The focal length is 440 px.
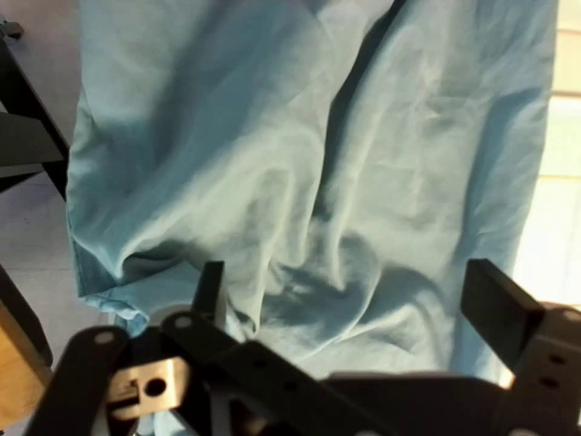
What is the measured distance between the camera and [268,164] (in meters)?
0.28

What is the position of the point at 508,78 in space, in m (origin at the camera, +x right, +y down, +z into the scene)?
(0.156, -0.101, 0.331)

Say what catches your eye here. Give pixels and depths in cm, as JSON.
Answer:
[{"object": "cloth", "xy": [261, 158], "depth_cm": 27.4}]

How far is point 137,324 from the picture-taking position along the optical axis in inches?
10.66

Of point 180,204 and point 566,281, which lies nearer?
point 180,204

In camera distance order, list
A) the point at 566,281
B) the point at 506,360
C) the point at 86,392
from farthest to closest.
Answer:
the point at 566,281
the point at 506,360
the point at 86,392

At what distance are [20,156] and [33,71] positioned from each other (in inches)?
17.79

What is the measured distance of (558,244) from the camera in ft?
1.31

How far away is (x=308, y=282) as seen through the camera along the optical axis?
32.4cm

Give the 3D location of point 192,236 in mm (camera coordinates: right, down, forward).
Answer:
(-63, 12, 282)

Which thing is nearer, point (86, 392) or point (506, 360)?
point (86, 392)

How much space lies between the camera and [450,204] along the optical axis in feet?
1.16

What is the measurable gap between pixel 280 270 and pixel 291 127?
0.345ft

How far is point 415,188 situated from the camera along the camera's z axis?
1.132 ft

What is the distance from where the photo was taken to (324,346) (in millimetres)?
320

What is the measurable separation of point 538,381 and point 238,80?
0.24 metres

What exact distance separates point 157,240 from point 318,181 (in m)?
0.11

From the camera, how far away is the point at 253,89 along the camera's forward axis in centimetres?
26.9
